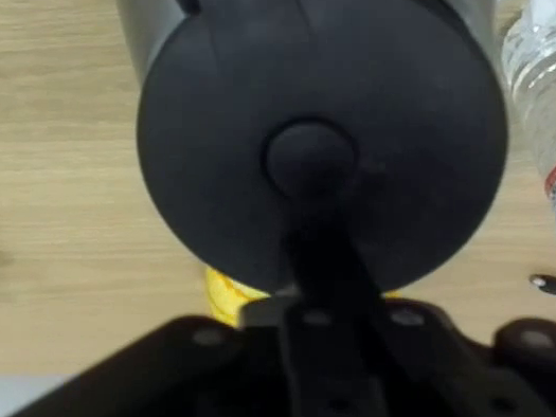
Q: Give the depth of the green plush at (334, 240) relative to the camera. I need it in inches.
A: can't see any green plush
